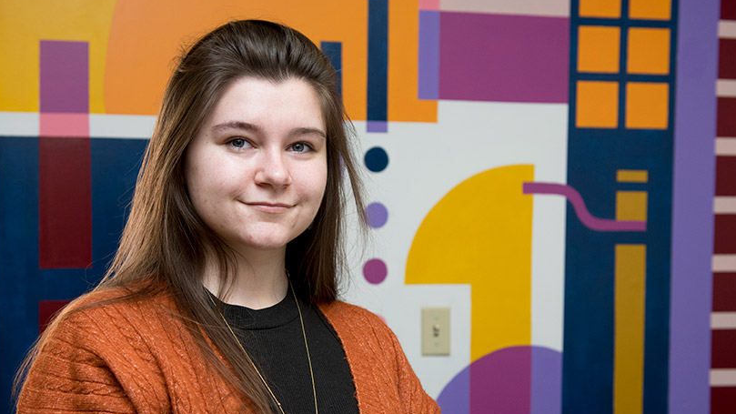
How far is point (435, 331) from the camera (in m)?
1.746
